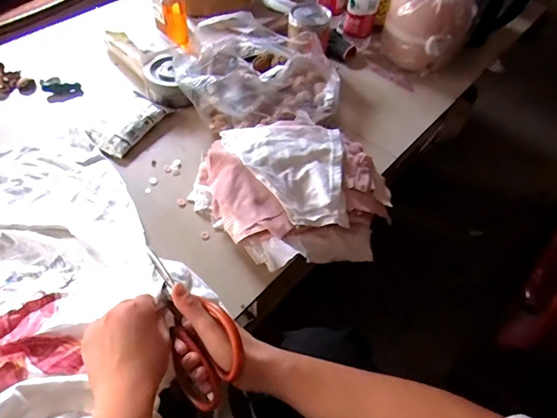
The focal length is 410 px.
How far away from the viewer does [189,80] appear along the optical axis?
681mm

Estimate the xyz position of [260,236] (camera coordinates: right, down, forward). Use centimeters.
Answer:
(-2.4, 3.8, 57.2)

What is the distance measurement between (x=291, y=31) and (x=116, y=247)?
525mm

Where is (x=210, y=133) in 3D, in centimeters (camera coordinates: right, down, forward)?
(-11.6, -13.0, 70.8)

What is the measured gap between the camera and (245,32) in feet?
2.764

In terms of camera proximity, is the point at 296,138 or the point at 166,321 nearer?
the point at 166,321

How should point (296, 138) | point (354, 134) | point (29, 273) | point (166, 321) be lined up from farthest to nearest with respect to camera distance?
point (354, 134), point (296, 138), point (29, 273), point (166, 321)

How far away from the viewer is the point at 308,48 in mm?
776

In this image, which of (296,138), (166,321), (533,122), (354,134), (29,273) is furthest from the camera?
(533,122)

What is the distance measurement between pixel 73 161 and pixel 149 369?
1.373ft

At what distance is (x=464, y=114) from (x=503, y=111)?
157mm

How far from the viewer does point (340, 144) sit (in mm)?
645

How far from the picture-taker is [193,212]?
63.0 centimetres

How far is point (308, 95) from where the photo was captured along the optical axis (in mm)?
764

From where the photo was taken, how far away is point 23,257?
0.558 metres

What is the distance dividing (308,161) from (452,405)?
0.366 metres

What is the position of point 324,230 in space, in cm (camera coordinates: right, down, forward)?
(6.6, 3.1, 59.5)

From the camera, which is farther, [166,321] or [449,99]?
[449,99]

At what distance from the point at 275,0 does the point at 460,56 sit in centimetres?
42.4

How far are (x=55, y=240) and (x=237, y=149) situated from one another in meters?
0.286

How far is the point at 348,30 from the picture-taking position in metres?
0.868

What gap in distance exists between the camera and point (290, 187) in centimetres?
59.6

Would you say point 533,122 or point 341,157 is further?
point 533,122
